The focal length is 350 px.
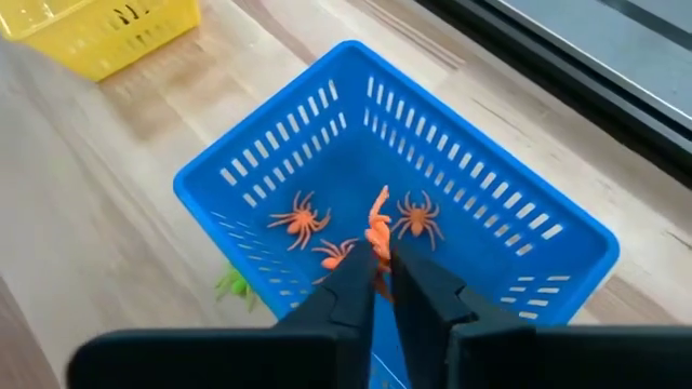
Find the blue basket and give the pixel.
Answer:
(562, 269)

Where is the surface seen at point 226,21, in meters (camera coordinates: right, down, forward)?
(-0.096, -0.133, 0.266)

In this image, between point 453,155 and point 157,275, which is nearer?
point 453,155

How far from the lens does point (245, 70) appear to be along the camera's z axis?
24.7cm

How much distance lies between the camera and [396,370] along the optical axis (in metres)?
0.171

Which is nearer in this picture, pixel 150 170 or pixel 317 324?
pixel 317 324

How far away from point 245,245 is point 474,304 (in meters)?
0.114

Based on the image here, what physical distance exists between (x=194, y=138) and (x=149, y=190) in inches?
1.67

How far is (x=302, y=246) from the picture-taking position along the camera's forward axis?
192 millimetres

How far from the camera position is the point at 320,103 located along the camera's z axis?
184 millimetres

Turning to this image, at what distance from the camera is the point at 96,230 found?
0.209 m

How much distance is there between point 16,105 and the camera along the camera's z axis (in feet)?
0.809

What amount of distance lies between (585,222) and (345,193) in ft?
0.388

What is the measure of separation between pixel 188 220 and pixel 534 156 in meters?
0.211

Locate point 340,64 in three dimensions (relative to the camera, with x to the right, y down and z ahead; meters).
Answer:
(-0.006, -0.066, 0.177)

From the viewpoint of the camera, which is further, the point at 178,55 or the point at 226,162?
the point at 178,55

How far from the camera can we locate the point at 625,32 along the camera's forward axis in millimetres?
243

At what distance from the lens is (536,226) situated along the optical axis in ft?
0.523
